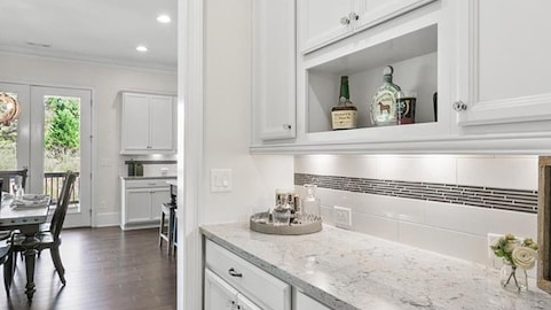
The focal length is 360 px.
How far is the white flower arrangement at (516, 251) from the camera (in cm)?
105.1
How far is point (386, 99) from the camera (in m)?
1.420
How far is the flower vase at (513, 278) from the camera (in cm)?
107.5
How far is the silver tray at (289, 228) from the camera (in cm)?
179.5
